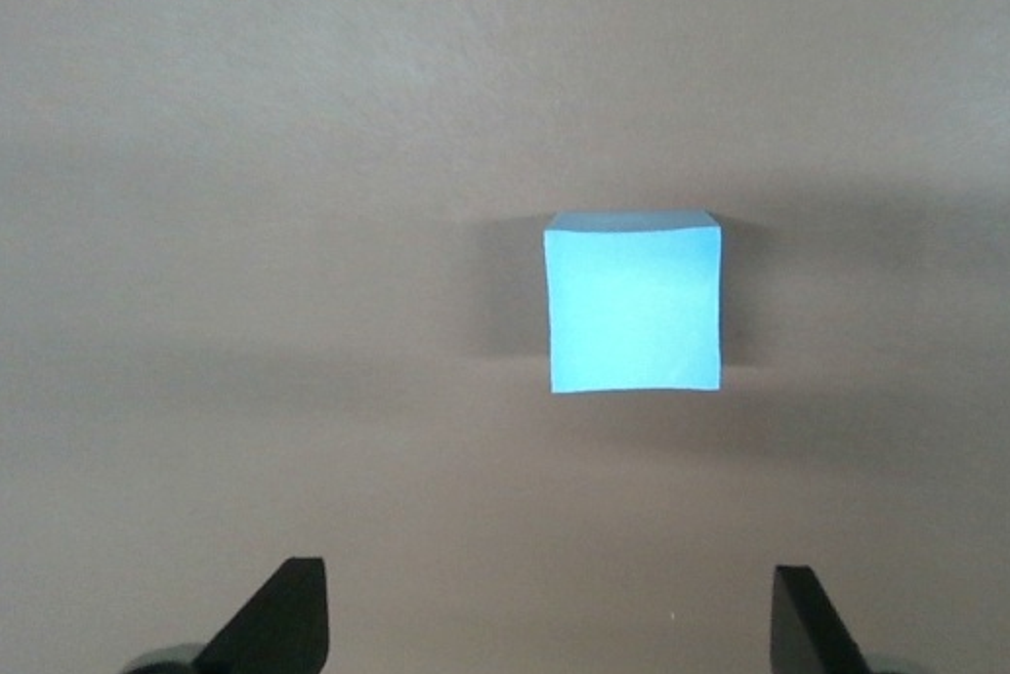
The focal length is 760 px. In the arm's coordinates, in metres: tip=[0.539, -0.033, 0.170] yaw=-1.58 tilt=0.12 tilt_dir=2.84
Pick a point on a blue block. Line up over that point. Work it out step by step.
Blue block: pixel (633, 276)
Spot straight below the gripper: (588, 383)
Error right in the image: about 0.019 m
Error up in the image: about 0.057 m
Image right, in the arm's axes = (cos(yaw), sin(yaw)) = (cos(-1.58), sin(-1.58)) = (-0.009, -1.000)
Image up, in the arm's axes = (-sin(yaw), cos(yaw)) = (1.000, -0.009)
Move = error right * image right + error up * image up = 0.019 * (-0.009, -1.000) + 0.057 * (1.000, -0.009) = (0.057, -0.020) m
New position = tip + move = (0.539, -0.033) + (0.057, -0.020) = (0.596, -0.053) m
Distance to move = sqrt(0.057^2 + (-0.020)^2) = 0.060 m
Lined up already (within 0.02 m)? 0.060 >= 0.02, so no
